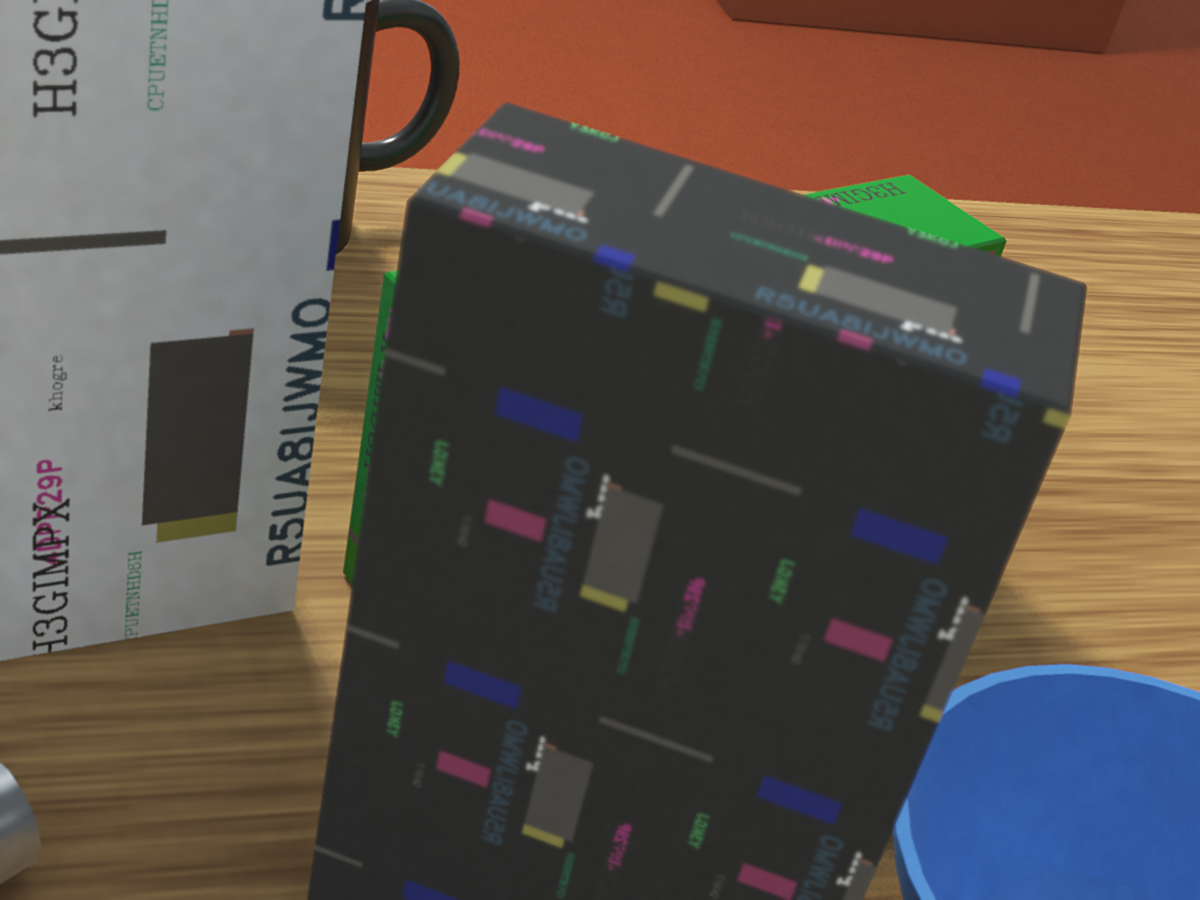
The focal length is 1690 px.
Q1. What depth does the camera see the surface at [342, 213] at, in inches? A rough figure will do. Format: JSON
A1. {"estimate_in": 22}

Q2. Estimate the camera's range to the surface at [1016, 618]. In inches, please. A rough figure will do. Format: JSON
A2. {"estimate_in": 19}

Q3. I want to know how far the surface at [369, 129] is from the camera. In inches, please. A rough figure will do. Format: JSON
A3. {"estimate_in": 85}

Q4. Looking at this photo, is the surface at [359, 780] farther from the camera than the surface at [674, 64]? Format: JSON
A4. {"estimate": false}

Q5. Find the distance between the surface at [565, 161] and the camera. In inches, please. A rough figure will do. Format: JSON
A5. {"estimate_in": 10}

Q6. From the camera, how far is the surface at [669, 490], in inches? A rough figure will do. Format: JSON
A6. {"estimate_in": 10}

